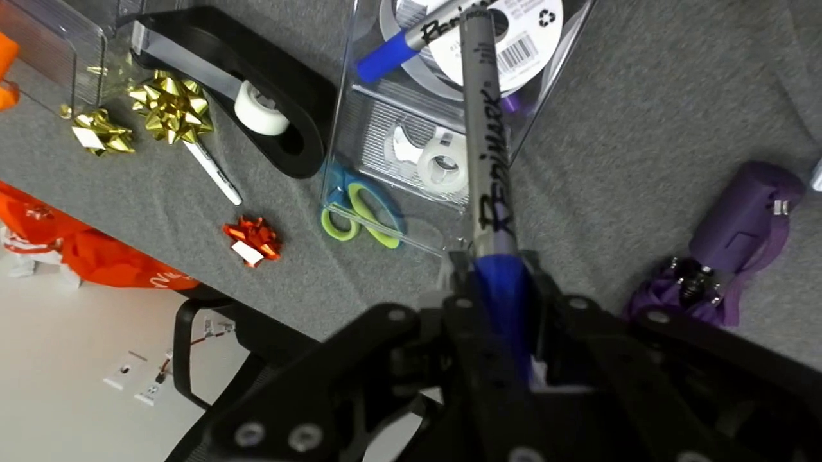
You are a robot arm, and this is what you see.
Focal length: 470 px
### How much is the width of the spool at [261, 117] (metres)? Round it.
0.03

